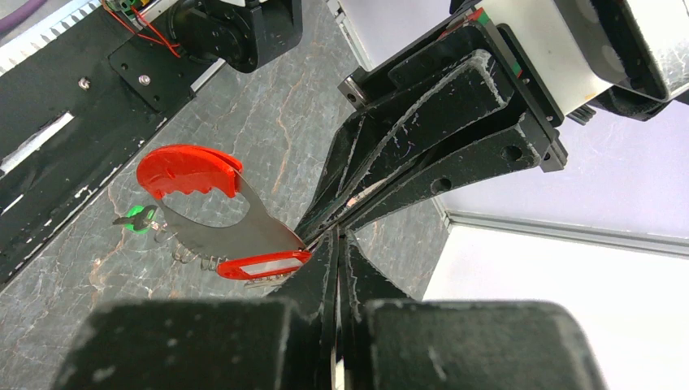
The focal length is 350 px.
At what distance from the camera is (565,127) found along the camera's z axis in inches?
24.59

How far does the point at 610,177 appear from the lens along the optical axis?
0.657m

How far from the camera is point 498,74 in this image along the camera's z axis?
0.127 meters

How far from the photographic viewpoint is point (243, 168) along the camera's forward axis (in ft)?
1.542

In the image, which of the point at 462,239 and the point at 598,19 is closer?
the point at 598,19

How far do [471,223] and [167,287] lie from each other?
797 mm

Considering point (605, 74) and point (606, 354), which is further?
point (606, 354)

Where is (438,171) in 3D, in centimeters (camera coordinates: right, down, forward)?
(4.2, -1.1, 15.4)

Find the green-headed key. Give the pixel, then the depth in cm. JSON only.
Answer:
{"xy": [142, 218], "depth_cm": 38.2}

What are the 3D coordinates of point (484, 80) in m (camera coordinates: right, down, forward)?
(0.050, -0.041, 0.124)

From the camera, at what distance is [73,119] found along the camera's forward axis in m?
0.327

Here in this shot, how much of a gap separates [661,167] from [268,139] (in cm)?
65.6

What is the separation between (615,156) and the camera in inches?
24.35

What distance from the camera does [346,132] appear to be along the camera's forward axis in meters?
0.203

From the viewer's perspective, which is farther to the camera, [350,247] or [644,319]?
[644,319]

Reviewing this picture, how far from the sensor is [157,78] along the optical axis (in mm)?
373

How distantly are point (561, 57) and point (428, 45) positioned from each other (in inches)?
1.96

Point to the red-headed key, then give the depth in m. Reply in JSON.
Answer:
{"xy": [263, 263], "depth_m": 0.178}

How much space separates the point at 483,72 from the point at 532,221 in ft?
2.825
